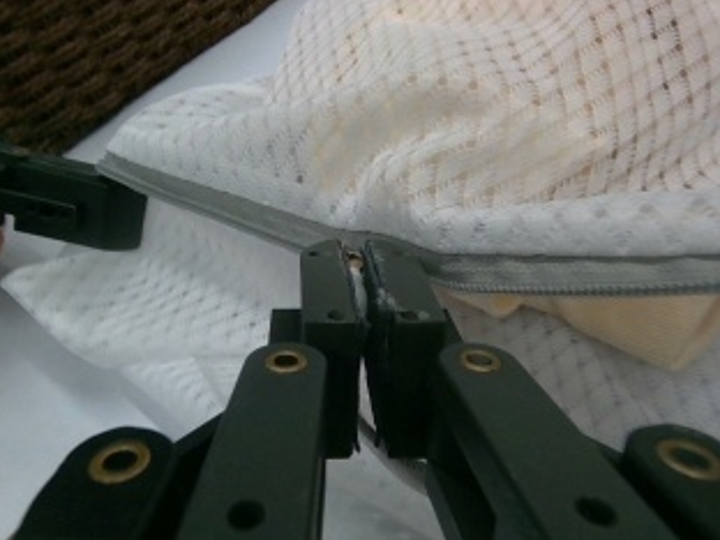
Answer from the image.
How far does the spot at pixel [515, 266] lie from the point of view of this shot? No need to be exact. ~0.11 m
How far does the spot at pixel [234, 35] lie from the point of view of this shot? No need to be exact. ~0.34 m
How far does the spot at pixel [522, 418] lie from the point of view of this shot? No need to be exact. ~0.06 m
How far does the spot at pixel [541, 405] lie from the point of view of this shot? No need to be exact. ~0.07 m
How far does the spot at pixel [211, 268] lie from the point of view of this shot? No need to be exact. ~0.16 m
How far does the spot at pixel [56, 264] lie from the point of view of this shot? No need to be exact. ~0.18 m
